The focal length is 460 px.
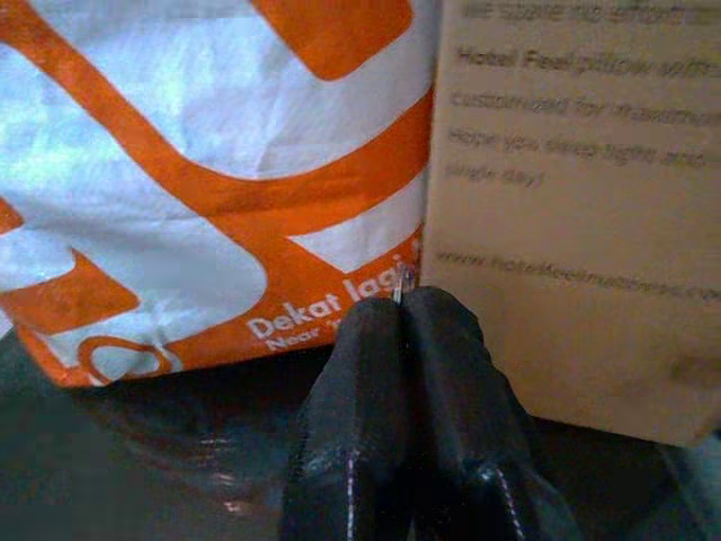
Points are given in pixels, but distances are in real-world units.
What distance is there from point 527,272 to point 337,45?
0.130m

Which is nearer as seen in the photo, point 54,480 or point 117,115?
point 117,115

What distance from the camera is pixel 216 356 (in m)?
0.281

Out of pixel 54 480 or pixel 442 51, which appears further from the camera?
pixel 54 480

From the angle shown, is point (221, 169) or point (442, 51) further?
point (221, 169)

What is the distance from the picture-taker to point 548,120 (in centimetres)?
16.6

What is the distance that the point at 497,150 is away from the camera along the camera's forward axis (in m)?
0.179

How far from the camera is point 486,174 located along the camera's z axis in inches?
7.36

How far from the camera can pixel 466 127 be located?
0.177 meters

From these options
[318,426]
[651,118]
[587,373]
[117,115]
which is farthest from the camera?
[587,373]

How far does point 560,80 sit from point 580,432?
0.220 m

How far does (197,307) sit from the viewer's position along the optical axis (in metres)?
0.253

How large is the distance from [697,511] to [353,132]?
0.913 feet

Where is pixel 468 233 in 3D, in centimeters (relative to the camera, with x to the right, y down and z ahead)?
(4.9, -1.4, 20.8)

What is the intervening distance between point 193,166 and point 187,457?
183 millimetres

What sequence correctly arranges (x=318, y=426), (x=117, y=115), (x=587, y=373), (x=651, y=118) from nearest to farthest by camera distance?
(x=318, y=426) → (x=651, y=118) → (x=117, y=115) → (x=587, y=373)

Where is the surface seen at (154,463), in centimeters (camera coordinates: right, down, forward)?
(-12.7, 12.2, 28.0)

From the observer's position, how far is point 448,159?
0.616 feet

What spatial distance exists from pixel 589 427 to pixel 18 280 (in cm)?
34.1

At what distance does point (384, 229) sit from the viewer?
0.246 m

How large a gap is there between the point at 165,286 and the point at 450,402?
0.705 feet

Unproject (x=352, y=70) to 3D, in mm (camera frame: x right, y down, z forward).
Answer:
(-4, -82, 191)

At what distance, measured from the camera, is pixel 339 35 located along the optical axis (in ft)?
0.599
